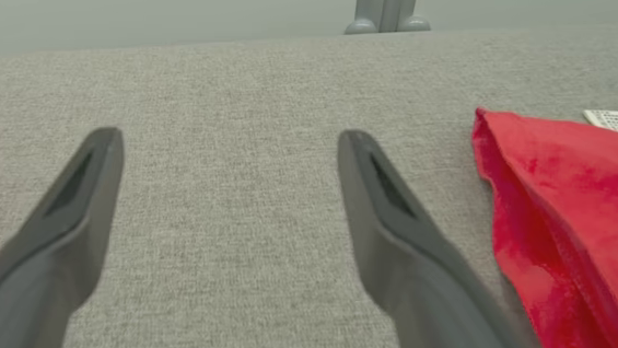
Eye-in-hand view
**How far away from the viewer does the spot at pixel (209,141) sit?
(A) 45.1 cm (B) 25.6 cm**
B

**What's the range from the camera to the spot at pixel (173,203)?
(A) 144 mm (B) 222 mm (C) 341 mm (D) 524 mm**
B

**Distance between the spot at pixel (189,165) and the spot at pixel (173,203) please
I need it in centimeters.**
2.6 cm

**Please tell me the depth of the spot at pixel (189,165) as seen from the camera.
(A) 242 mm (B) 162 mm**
A

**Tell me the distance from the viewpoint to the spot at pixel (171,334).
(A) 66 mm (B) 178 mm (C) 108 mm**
B

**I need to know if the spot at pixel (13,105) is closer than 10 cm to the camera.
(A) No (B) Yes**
A

